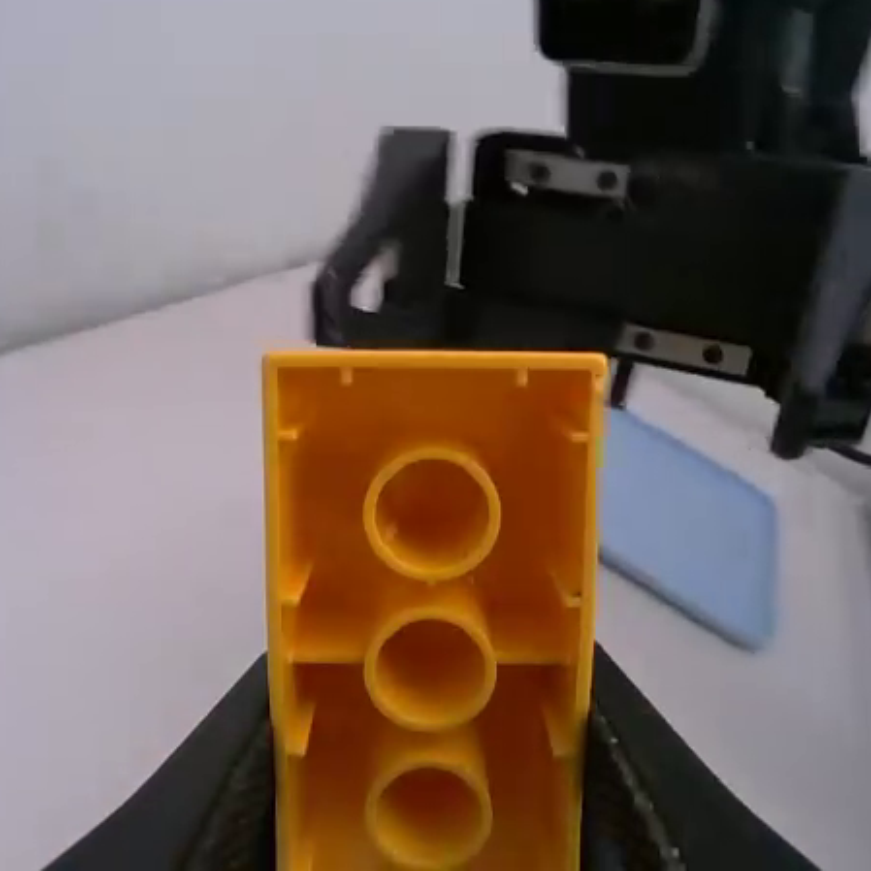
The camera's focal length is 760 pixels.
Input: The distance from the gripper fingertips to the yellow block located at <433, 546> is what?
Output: 2.6 cm
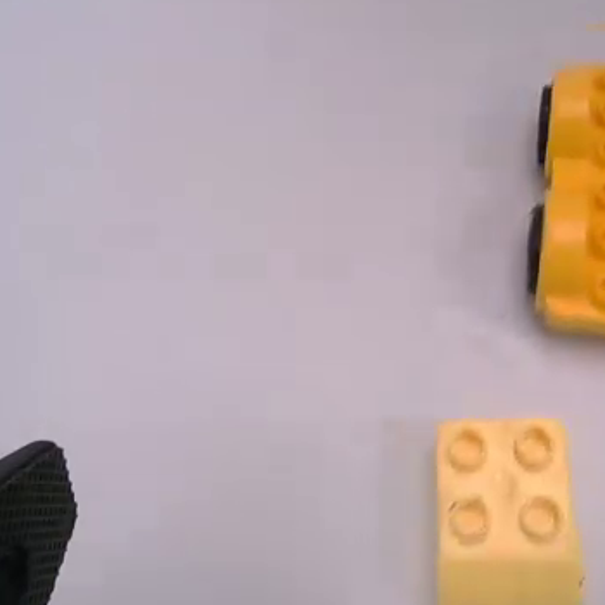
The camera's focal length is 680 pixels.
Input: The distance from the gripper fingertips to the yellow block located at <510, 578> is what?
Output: 7.4 cm
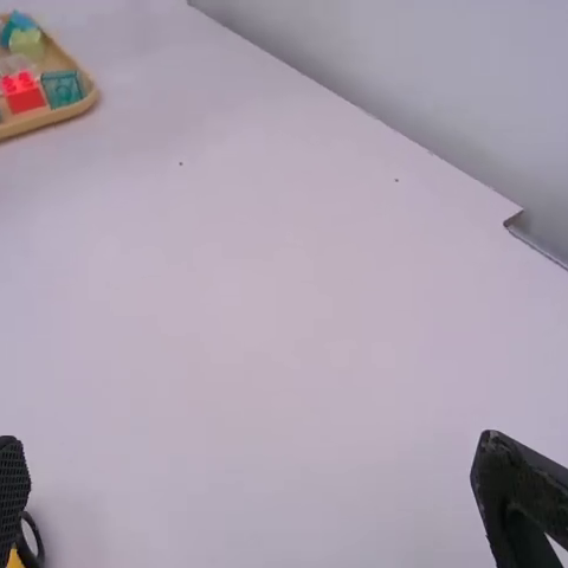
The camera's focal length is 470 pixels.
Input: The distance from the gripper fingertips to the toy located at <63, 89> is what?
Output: 43.4 cm
